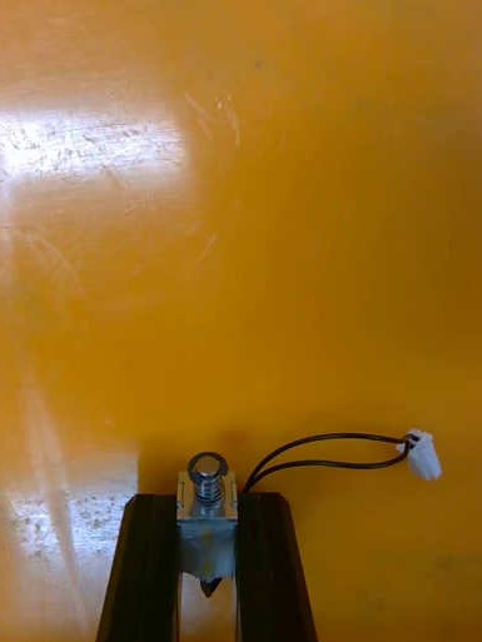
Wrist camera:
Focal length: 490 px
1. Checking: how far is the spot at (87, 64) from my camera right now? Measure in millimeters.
roughly 78 millimetres
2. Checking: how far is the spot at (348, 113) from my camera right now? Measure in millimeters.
roughly 82 millimetres
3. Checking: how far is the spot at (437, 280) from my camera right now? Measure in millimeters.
roughly 92 millimetres
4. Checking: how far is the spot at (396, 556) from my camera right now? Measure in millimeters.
roughly 112 millimetres
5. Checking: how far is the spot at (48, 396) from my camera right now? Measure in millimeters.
roughly 98 millimetres
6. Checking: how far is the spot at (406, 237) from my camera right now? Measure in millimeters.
roughly 89 millimetres
